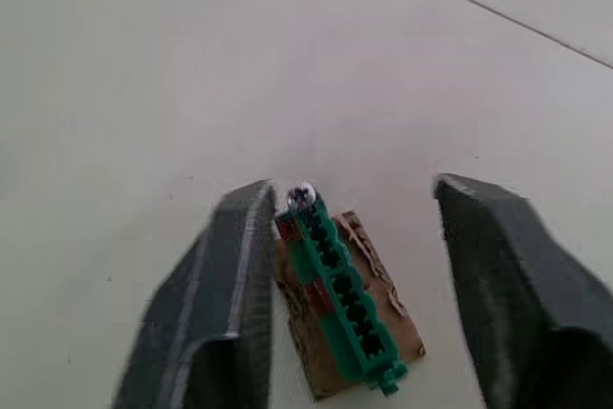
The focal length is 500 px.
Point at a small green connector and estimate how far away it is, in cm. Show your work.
Position in the image: (364, 350)
Edges: (291, 206), (387, 395)
Size in pixels = √((387 − 291)² + (395 − 206)²) = 212 px
Real size ≈ 4.7 cm
Distance = focal length × real size ÷ size in pixels = 500 × 4.7 ÷ 212 = 11.1 cm
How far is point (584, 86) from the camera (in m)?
0.157
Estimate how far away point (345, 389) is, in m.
0.114
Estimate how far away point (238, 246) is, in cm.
7.1
